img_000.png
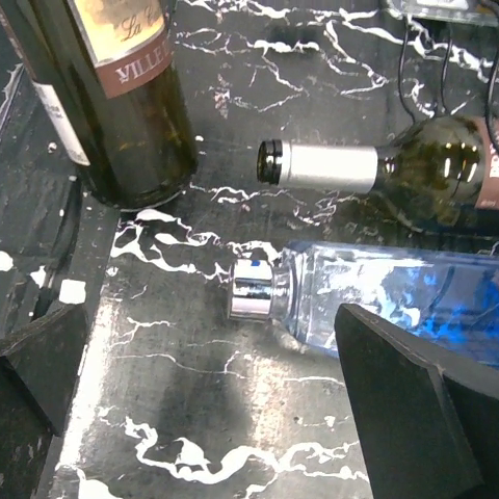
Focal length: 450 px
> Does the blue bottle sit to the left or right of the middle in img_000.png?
right
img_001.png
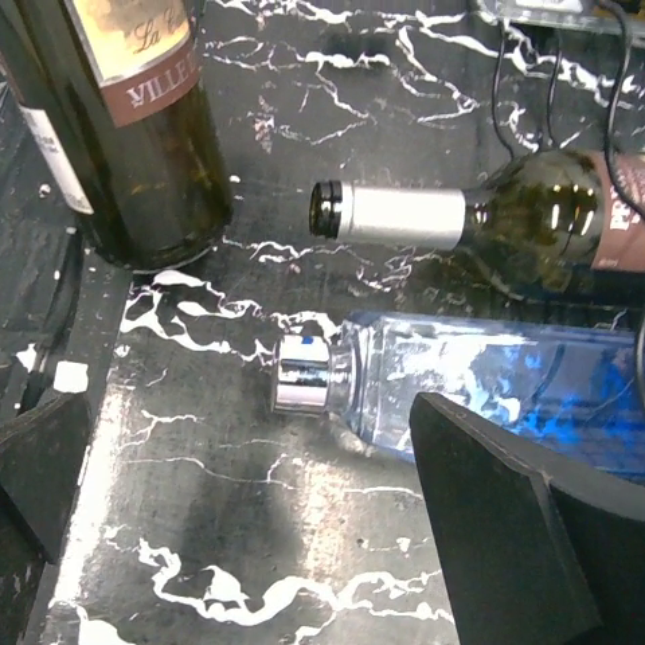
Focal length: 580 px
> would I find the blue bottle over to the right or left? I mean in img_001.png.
right
